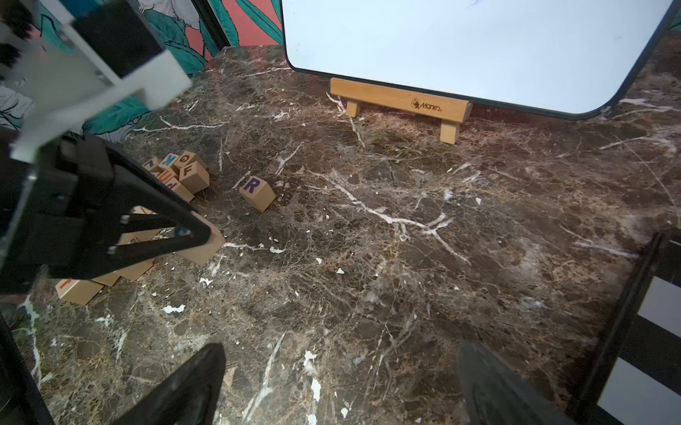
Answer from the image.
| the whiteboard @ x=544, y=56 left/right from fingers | Right 188 mm |
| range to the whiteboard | 218 mm |
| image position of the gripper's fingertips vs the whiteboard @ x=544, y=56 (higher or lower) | Lower |
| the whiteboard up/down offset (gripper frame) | Up 114 mm |
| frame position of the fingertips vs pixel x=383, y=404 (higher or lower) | Higher |
